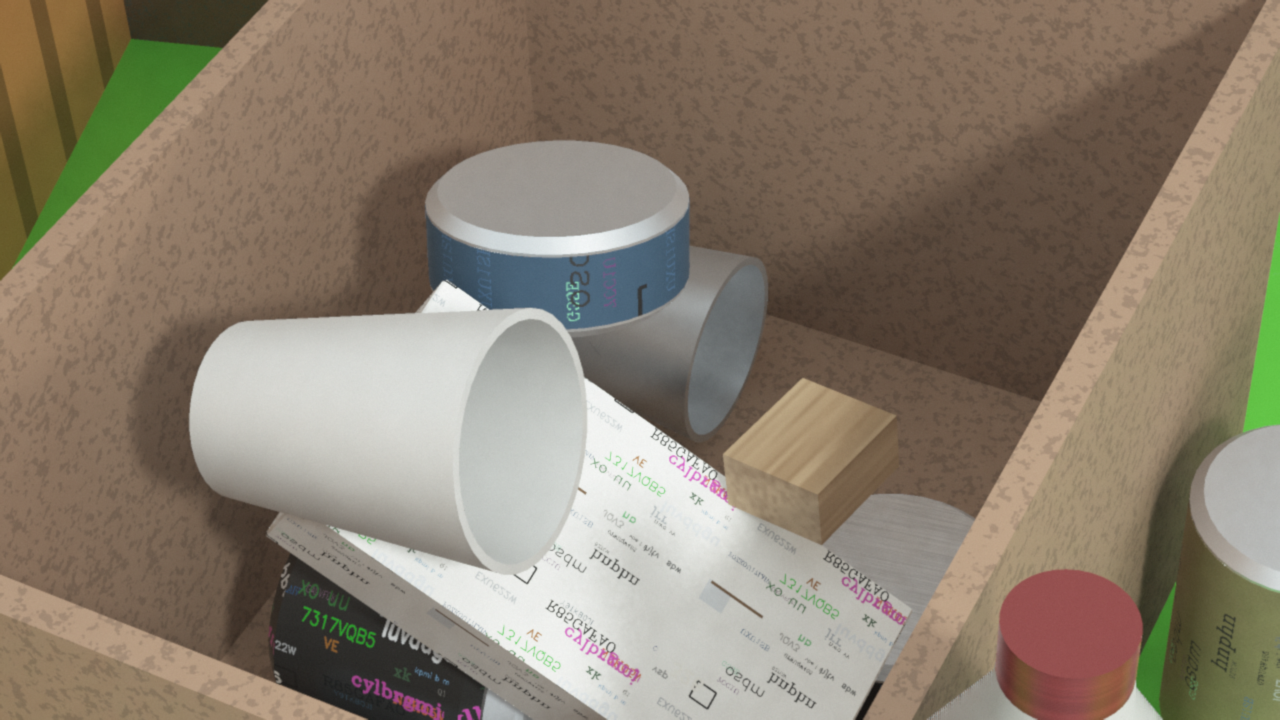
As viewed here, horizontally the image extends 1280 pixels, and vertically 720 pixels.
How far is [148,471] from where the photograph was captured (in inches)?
35.78

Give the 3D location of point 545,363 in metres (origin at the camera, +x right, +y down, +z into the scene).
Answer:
(-0.027, 0.001, 0.821)

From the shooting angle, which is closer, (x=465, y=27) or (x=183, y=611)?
(x=183, y=611)

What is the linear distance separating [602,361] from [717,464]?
6.1 cm

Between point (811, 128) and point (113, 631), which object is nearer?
point (113, 631)

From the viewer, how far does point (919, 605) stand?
37.70 inches

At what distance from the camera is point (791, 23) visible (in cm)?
100.6

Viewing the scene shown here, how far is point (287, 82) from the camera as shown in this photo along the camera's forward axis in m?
0.915

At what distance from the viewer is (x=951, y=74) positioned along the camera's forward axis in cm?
98.7

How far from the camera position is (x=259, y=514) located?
98.9cm

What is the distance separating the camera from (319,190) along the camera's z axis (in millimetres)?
957

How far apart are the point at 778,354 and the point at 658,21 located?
14.4 centimetres

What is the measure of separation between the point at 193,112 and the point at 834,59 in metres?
0.249

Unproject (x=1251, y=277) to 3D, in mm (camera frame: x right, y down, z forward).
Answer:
(207, -28, 960)

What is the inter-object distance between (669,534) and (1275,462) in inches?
7.69

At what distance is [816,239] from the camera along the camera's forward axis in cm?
107.2

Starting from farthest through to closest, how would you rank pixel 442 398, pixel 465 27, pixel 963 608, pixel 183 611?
1. pixel 465 27
2. pixel 183 611
3. pixel 442 398
4. pixel 963 608

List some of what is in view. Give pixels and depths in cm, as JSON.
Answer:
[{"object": "cup", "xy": [395, 428], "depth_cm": 77.3}, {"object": "can", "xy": [562, 233], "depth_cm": 87.8}]
